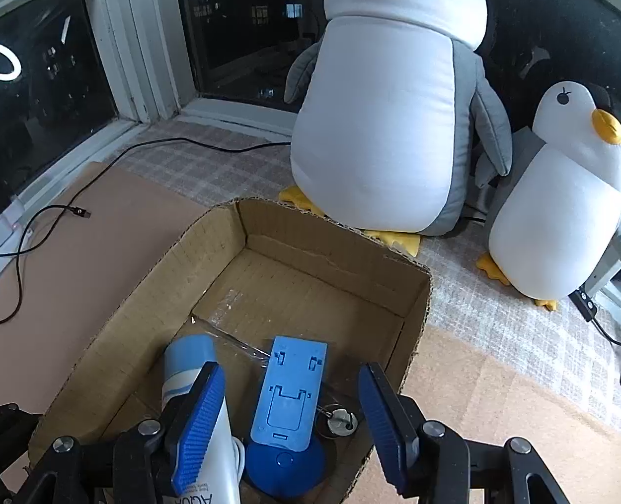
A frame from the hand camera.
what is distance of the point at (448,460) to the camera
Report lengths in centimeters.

5.7 centimeters

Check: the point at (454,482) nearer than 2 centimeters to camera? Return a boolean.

false

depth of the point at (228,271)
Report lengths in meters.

0.258 meters

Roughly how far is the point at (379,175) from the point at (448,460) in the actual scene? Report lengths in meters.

0.209 meters

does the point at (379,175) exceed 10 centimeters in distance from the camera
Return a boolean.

true

